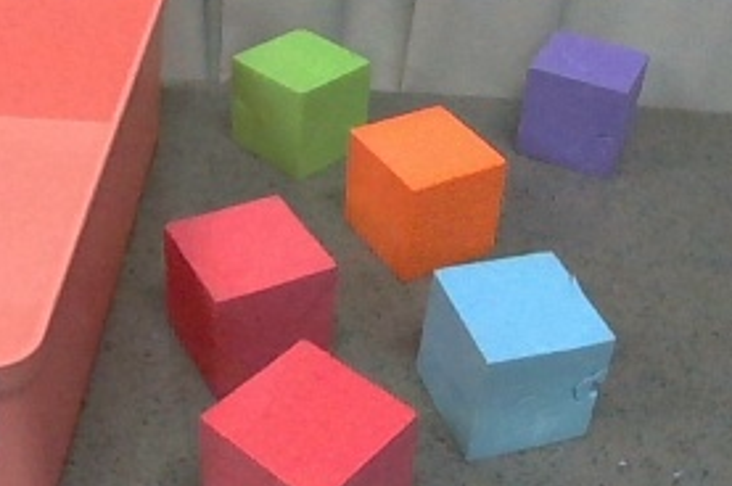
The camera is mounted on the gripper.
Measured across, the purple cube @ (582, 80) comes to 6.5cm.
